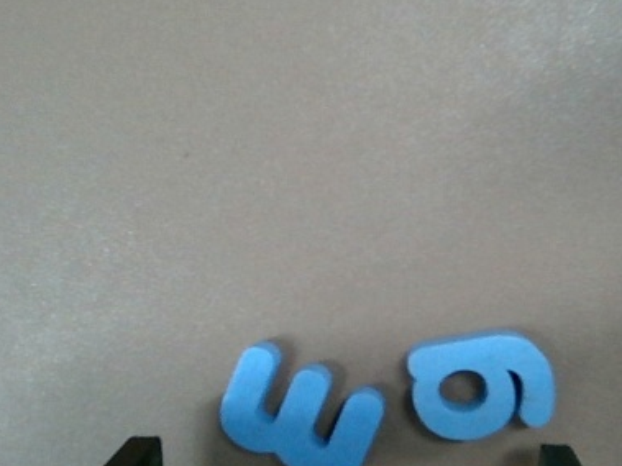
pixel (91, 348) depth (from camera): 166 millimetres
depth margin pixel (92, 361) over pixel (608, 171): 23 millimetres
Distance (pixel (384, 225), pixel (202, 33)): 65 millimetres
distance from camera to pixel (591, 176): 144 millimetres
range pixel (91, 348) to pixel (591, 176): 130 millimetres
pixel (202, 33) camera distance: 159 millimetres
